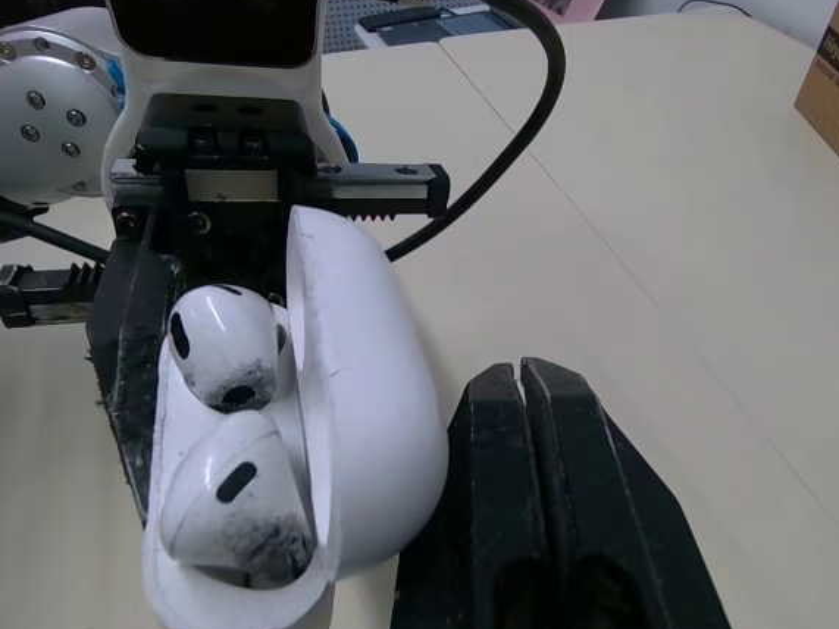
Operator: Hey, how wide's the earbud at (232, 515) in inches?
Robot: 0.6in
